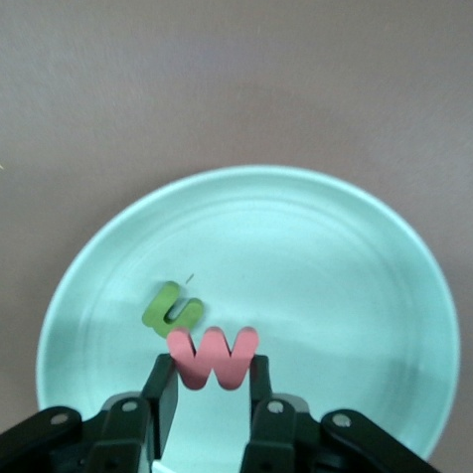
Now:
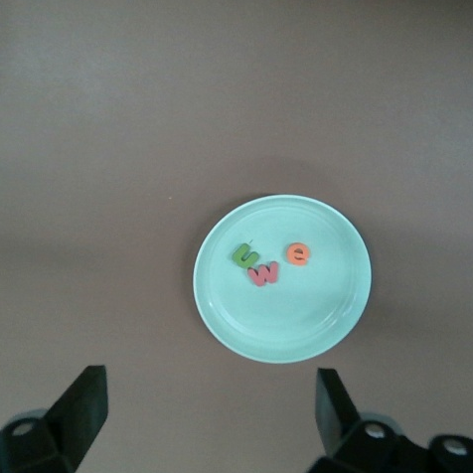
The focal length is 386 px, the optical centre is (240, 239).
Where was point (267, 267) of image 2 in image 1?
[224, 336]
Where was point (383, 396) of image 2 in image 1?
out of view
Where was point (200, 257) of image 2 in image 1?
[58, 308]
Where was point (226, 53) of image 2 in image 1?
out of view
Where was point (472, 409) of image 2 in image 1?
out of view
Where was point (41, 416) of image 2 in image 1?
on the gripper
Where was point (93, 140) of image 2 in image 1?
out of view
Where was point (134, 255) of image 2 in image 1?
out of view
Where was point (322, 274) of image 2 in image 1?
[343, 355]
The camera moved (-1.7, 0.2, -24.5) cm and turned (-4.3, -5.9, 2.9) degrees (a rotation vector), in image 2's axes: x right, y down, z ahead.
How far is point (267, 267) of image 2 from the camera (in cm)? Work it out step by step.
Same point in image 1: (224, 336)
Lens distortion: small
Without the rotation = (224, 336) rotated by (4.3, 5.9, -2.9) degrees = (268, 306)
Shift in y = 306 - 267 = 39 px
Pixels from centre = 306 - 239 = 67 px
Depth = (focal length * move down - pixels from centre * move ahead) / shift = (386 * 0.2 - 67 * (-24.5)) / 39 = (77.2 - (-1641.5)) / 39 = 1718.7 / 39 = 44.1 cm
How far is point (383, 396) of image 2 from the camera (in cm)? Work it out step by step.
Same point in image 1: out of view, so can't triangulate
Depth ≈ 49.4 cm
